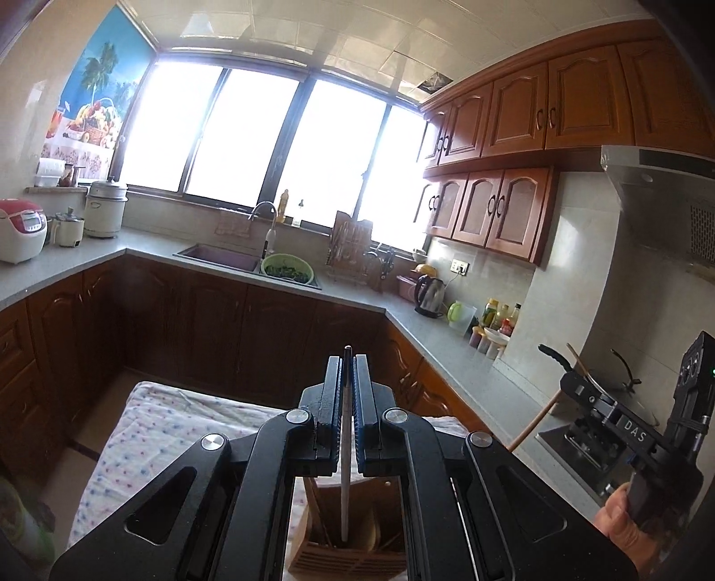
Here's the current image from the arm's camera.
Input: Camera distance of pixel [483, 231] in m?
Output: I'd say 1.20 m.
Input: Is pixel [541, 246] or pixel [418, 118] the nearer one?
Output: Should be pixel [541, 246].
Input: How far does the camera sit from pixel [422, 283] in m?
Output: Pixel [422, 283] sits about 1.55 m away.
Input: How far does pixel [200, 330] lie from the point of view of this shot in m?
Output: Roughly 1.28 m from the viewpoint.
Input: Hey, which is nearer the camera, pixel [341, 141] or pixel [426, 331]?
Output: Should be pixel [426, 331].
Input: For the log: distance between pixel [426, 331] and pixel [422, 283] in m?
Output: I get 0.38 m.
